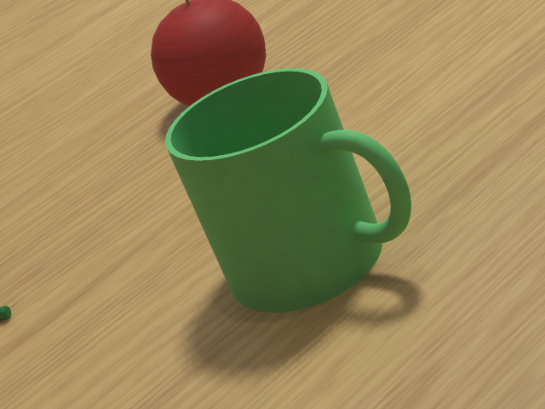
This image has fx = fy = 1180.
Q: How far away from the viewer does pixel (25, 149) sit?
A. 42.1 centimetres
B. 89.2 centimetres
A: B
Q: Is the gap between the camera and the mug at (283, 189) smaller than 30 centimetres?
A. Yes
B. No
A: B
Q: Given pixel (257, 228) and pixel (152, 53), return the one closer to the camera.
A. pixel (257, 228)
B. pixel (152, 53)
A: A
